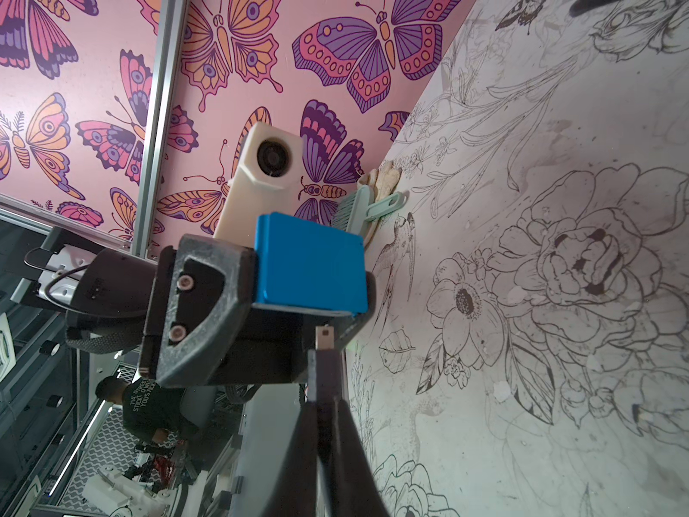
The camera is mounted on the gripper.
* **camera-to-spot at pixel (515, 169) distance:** 237mm
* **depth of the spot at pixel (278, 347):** 157mm
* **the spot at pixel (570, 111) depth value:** 211mm
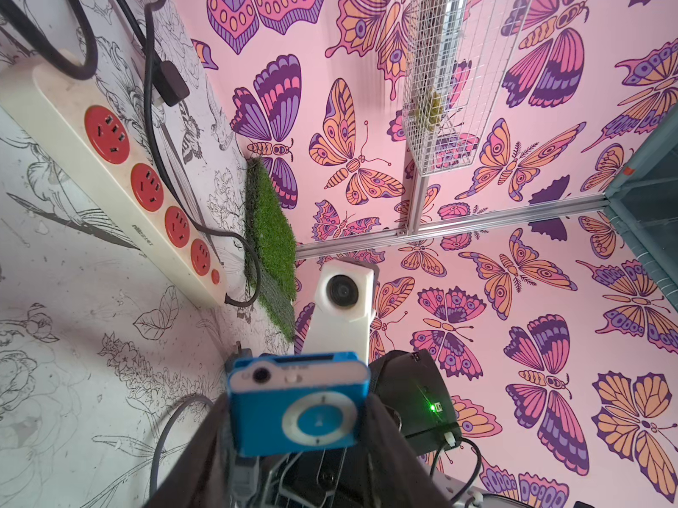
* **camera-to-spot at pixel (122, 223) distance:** 207mm
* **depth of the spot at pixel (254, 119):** 564mm
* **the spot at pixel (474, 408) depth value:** 729mm
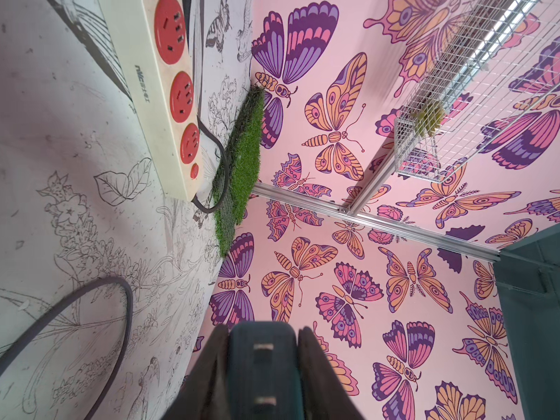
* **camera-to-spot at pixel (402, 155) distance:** 536mm
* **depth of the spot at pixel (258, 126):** 583mm
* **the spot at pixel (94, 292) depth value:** 183mm
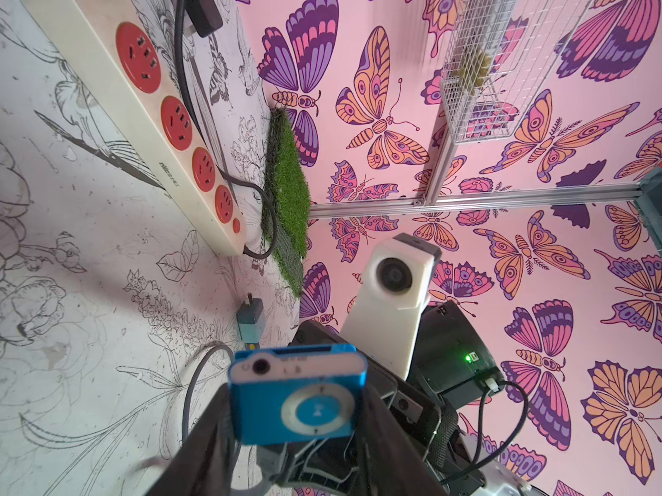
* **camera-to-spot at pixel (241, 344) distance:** 379mm
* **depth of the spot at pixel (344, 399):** 86mm
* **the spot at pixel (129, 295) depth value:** 185mm
